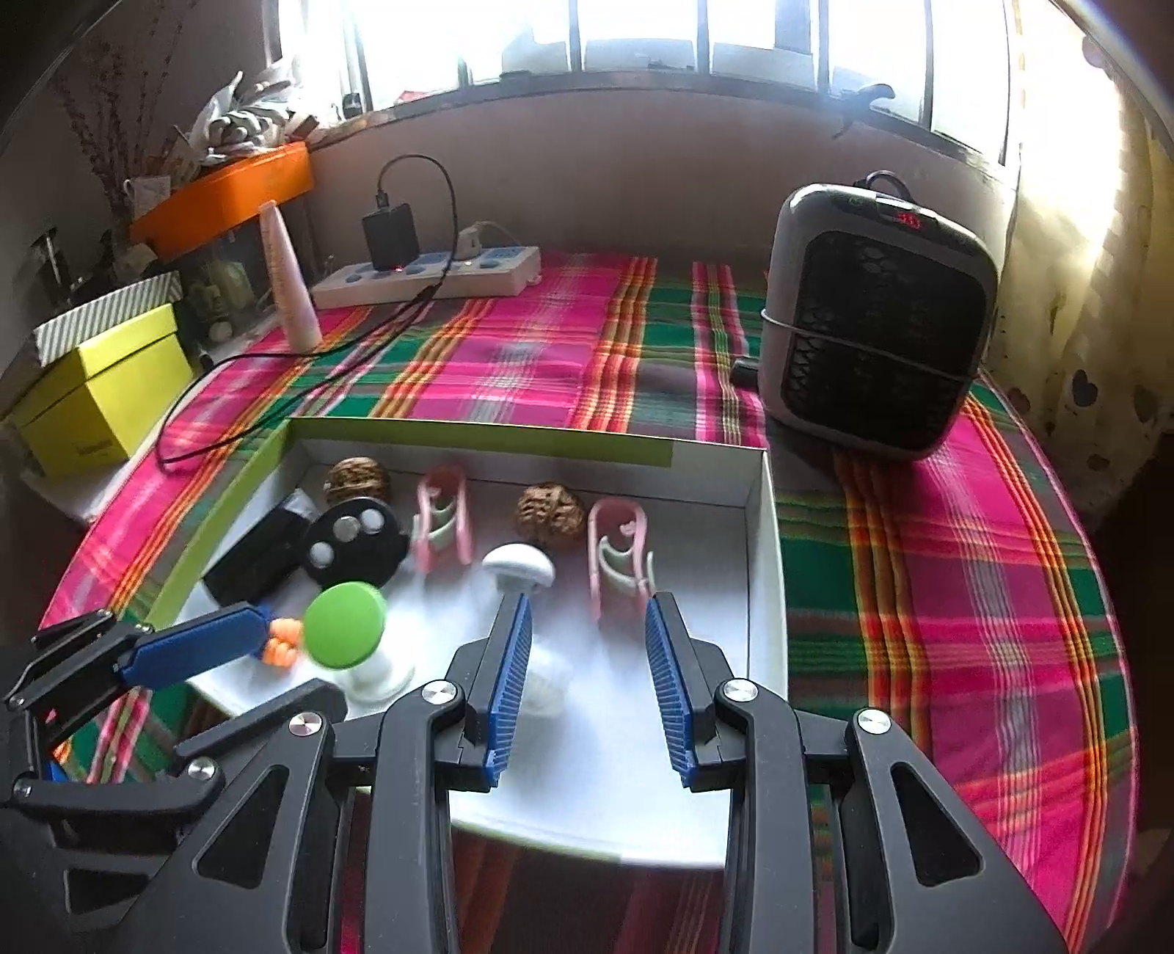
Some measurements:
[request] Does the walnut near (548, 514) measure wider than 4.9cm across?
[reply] No
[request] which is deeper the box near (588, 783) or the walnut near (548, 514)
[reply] walnut
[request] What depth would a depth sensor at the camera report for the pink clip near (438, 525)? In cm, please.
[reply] 18
